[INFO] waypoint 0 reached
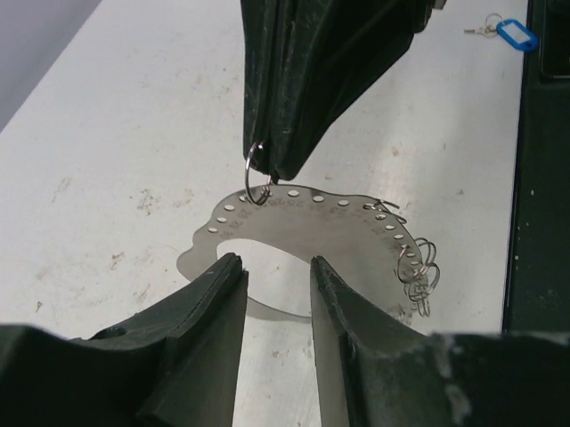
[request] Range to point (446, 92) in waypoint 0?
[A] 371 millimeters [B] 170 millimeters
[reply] [A]
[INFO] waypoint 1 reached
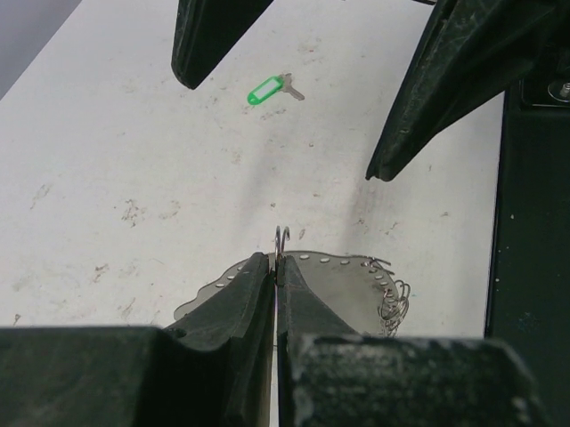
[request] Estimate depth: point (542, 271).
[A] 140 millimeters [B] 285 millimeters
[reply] [B]
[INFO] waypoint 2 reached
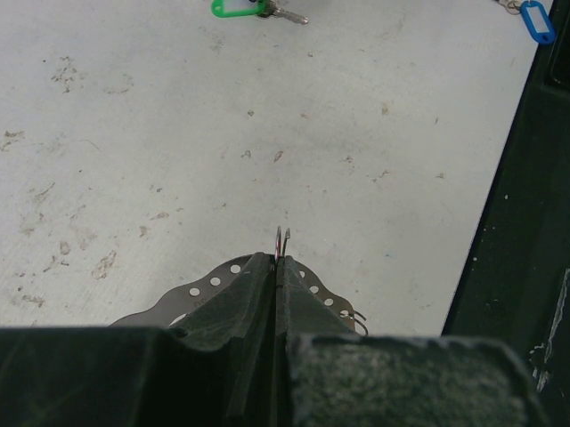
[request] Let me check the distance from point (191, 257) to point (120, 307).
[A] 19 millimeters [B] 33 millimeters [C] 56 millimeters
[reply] [C]
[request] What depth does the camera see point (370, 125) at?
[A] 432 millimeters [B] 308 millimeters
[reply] [B]
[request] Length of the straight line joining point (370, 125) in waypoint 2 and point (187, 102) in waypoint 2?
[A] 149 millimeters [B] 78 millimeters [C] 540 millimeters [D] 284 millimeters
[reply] [A]
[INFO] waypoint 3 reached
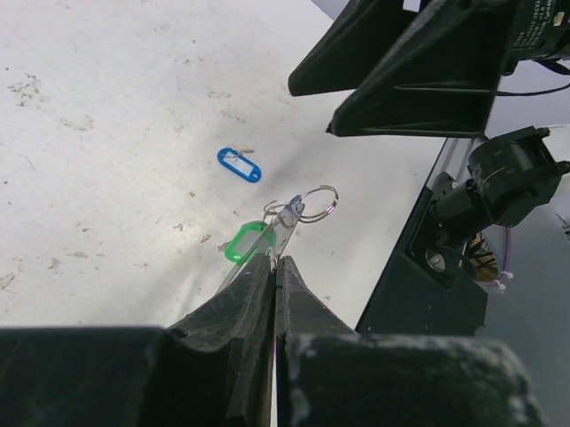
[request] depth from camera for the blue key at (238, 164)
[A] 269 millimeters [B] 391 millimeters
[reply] [B]
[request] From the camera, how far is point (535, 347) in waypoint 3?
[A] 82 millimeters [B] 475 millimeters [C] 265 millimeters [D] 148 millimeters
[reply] [B]
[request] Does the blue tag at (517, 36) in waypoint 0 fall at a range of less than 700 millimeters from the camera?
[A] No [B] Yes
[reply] [B]
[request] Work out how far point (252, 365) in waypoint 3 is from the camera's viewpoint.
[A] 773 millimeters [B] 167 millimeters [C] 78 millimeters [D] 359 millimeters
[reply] [C]
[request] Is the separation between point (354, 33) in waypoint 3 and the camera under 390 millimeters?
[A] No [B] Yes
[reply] [B]
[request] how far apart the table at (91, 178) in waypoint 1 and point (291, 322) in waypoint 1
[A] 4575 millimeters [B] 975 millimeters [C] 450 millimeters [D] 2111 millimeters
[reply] [C]
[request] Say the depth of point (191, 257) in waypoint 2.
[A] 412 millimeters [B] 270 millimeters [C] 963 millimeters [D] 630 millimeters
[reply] [B]
